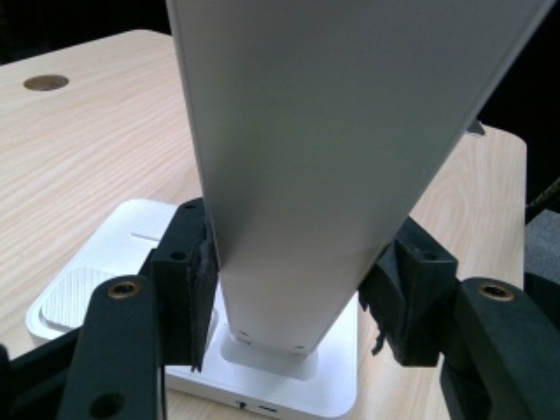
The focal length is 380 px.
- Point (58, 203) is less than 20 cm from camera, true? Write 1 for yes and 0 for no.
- 0
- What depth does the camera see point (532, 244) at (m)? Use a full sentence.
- The estimated depth of point (532, 244) from the camera is 1.344 m.
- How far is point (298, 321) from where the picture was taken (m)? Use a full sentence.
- The estimated depth of point (298, 321) from the camera is 0.125 m.
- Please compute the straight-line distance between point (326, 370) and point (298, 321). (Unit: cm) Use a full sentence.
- The straight-line distance between point (326, 370) and point (298, 321) is 7.4 cm.
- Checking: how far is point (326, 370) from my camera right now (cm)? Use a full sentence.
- The range from the camera to point (326, 370) is 18.4 cm.
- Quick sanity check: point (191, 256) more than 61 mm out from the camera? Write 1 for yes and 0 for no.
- 1
